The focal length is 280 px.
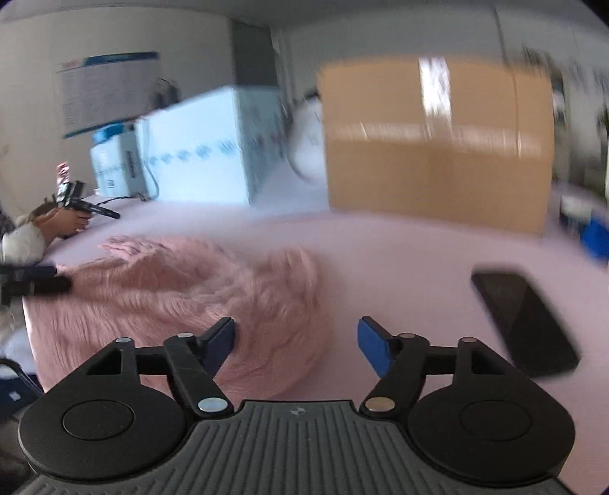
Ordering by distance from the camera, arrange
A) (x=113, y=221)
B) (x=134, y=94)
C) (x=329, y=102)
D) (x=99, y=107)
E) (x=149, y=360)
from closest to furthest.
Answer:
1. (x=149, y=360)
2. (x=329, y=102)
3. (x=113, y=221)
4. (x=99, y=107)
5. (x=134, y=94)

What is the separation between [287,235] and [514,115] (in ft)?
1.409

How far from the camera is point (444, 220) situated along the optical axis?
0.452 metres

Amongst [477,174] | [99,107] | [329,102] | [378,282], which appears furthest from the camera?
[99,107]

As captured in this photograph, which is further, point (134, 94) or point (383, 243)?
point (134, 94)

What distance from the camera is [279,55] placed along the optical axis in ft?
12.980

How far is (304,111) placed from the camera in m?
0.821

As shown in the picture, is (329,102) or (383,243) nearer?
(383,243)

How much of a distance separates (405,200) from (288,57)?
4883 millimetres

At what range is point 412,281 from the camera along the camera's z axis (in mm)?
296

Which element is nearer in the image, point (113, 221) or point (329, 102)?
point (329, 102)

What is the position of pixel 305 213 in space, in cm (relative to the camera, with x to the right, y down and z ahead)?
(1.9, -8.3, 53.3)

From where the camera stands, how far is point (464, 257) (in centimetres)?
32.5

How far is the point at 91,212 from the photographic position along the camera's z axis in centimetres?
70.0

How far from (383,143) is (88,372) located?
50.7 cm

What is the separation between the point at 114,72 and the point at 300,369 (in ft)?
10.774

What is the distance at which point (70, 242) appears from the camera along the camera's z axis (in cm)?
57.3

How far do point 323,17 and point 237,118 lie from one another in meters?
4.363

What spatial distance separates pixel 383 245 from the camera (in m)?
0.384

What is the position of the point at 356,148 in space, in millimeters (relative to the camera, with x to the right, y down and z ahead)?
(110, -200, 488)

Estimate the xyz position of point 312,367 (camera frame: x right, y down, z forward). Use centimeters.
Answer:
(1.2, 8.0, 19.7)

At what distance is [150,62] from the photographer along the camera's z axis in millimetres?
2308

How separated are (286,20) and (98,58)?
9.674ft
